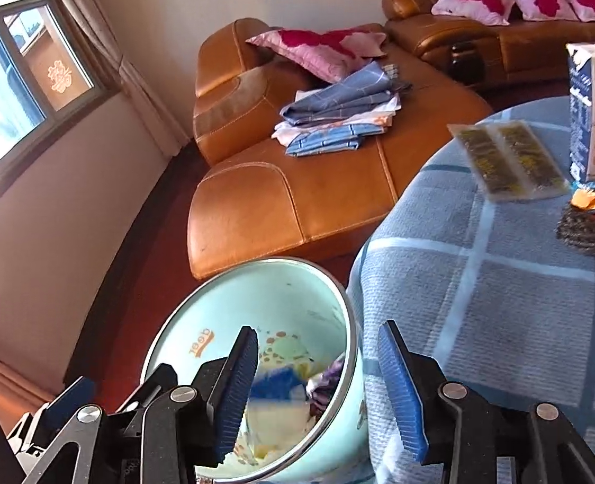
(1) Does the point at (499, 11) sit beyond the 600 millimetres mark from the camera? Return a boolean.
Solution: True
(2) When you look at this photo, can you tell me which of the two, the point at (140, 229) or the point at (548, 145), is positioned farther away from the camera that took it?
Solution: The point at (140, 229)
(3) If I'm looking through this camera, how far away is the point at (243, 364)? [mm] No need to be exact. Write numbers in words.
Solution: One hundred one millimetres
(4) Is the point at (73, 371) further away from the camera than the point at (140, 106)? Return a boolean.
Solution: False
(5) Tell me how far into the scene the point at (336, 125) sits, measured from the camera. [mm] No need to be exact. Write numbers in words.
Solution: Eight hundred sixty-five millimetres
